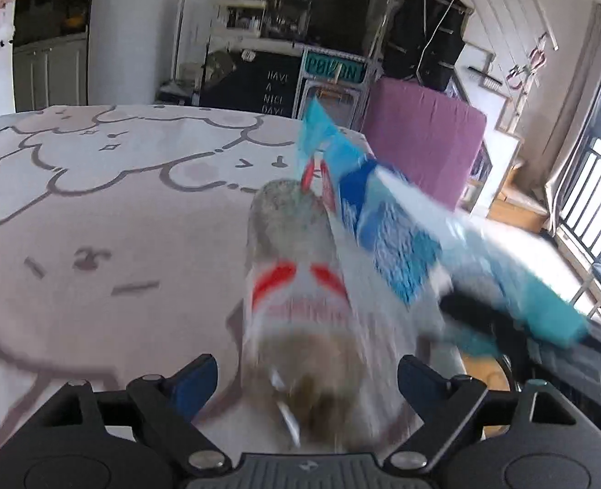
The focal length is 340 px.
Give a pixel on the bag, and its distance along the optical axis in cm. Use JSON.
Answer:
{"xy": [382, 225], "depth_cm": 20.4}

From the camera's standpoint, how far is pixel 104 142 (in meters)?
0.44

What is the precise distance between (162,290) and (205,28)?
243.2cm

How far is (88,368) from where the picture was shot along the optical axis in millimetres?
166

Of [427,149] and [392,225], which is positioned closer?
[392,225]

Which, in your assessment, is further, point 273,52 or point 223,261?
point 273,52

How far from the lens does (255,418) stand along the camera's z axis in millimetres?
166

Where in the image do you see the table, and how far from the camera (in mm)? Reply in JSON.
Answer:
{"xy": [80, 230], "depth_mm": 270}

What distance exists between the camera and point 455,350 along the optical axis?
0.22 metres

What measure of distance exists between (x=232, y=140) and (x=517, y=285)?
44.1 cm

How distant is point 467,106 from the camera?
68.06 inches

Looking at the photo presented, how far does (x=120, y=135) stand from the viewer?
47.0cm

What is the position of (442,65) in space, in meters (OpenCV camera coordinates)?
(0.813, -1.074, 1.683)

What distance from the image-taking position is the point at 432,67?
1.70 metres

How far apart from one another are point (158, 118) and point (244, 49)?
1606 mm

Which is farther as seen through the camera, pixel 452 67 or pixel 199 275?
pixel 452 67

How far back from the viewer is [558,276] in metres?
1.90

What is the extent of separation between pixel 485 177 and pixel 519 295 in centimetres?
237.5

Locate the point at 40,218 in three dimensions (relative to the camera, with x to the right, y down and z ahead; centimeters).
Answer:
(-26.5, -3.4, 27.3)
